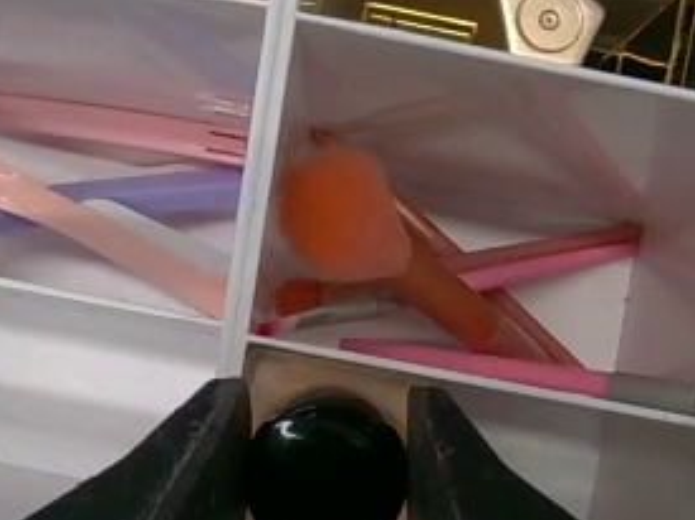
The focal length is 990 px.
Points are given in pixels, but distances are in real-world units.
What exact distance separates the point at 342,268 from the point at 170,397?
0.334ft

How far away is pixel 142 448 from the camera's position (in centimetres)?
11.4

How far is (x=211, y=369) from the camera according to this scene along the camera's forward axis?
10.11 inches

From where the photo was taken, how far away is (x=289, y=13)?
0.152 m

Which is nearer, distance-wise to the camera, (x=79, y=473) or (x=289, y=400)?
(x=289, y=400)

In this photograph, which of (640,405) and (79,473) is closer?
(640,405)

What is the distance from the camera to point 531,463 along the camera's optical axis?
0.835 ft

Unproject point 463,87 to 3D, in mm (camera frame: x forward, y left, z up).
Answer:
(169, -20, 29)

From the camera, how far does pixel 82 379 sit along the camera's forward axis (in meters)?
0.257

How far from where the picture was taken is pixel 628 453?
234 millimetres

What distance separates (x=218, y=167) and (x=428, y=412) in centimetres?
13.8

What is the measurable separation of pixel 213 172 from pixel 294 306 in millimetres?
69

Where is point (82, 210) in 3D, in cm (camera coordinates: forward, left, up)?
(22.6, 6.0, 1.1)

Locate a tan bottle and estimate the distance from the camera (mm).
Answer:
(329, 480), 129 mm

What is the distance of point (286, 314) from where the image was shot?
191 mm

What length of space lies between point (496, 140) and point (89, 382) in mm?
126

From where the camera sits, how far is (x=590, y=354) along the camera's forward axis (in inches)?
10.16

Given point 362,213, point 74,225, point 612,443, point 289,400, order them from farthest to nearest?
1. point 612,443
2. point 74,225
3. point 362,213
4. point 289,400
